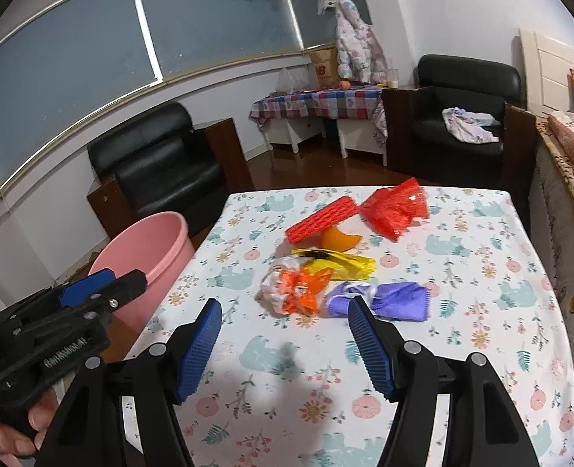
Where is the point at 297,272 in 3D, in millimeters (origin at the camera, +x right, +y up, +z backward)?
(10, -38, -229)

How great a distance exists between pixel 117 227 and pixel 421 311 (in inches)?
49.43

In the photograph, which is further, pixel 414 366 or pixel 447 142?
pixel 447 142

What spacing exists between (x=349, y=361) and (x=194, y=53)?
2178mm

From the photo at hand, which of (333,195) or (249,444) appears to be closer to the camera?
(249,444)

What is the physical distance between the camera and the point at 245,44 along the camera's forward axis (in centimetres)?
168.6

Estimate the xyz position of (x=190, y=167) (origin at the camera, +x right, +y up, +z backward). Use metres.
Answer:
(-0.576, 0.399, -1.324)

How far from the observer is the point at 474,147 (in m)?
0.855

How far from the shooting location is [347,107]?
1393mm

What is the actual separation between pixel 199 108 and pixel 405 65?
5.484ft

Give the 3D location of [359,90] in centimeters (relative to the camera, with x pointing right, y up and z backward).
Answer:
(44.9, 89.1, -126.6)

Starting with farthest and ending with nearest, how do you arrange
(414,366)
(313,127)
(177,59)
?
(313,127)
(177,59)
(414,366)

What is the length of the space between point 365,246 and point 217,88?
79.48 inches

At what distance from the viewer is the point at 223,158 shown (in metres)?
1.261

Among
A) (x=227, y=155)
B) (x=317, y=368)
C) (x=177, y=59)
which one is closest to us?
(x=317, y=368)

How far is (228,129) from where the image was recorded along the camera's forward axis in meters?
1.210

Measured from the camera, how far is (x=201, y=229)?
4.365ft

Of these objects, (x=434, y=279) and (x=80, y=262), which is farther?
(x=80, y=262)

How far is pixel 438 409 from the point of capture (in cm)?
12.1

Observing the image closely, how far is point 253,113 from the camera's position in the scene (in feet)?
6.614

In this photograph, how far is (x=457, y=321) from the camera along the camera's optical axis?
0.579ft

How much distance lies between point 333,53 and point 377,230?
5.966ft

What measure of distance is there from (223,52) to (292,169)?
1.248 m
